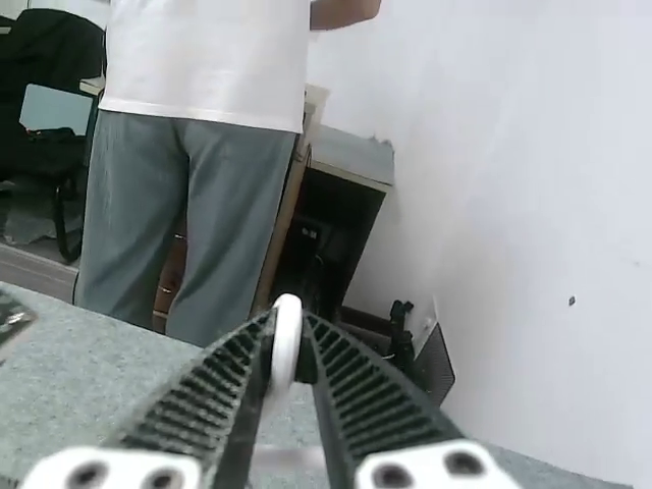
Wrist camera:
What distance separates the spot at 462,101 from the camera?
Answer: 163.4 centimetres
When you look at this picture and think about how far things are from the camera, which would you say is nearer, the spot at 552,264 or the spot at 529,86?
Answer: The spot at 552,264
From the camera's viewpoint, is the spot at 185,417 closer in than the spot at 590,357?
Answer: Yes
For the spot at 510,468 and the spot at 347,317, which is farther from the camera?
Answer: The spot at 347,317
